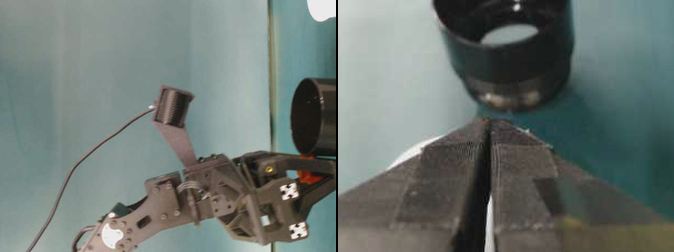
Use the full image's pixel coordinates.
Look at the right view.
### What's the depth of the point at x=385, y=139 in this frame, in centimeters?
41 centimeters

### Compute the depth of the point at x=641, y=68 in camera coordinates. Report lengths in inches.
17 inches

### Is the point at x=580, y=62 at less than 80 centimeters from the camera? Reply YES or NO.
YES

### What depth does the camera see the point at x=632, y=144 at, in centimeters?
39 centimeters

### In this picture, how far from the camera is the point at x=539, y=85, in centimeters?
35 centimeters

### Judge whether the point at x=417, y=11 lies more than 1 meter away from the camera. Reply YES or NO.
NO

